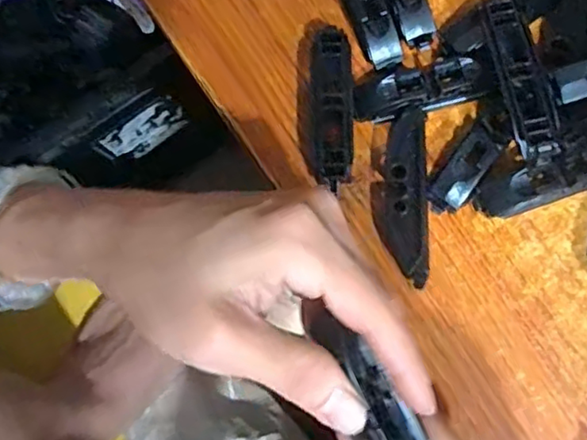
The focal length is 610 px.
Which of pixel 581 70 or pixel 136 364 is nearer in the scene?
pixel 581 70

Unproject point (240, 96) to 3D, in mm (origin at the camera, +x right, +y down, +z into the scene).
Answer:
(-25, -62, 305)

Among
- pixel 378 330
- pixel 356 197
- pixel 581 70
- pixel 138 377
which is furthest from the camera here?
pixel 138 377

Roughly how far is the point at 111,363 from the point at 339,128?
0.27 meters

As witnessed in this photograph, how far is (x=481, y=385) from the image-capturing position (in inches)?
10.40

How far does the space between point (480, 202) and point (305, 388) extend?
4.76 inches

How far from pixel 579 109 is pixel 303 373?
0.17 m

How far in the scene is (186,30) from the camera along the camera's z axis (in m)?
0.32

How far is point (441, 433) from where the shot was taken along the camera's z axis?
21.4 cm

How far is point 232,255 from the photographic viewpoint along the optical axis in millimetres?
194

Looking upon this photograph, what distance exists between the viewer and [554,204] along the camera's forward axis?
10.70 inches

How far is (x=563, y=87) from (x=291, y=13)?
0.14m

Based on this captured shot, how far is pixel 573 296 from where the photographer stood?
0.26 m

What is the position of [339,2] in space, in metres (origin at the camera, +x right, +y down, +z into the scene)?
(0.024, -0.110, 0.297)

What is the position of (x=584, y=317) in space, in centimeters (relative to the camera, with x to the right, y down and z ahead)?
(13.1, 4.4, 26.1)

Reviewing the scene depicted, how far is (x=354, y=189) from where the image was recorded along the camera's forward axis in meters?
0.29

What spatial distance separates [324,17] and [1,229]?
172mm

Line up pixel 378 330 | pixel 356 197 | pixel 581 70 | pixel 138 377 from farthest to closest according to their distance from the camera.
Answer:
pixel 138 377 > pixel 356 197 > pixel 581 70 > pixel 378 330

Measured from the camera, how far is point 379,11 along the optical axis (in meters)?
0.28

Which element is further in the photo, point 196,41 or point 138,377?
point 138,377

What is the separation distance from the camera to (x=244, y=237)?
19.4cm

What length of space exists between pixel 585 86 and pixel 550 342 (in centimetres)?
11.5
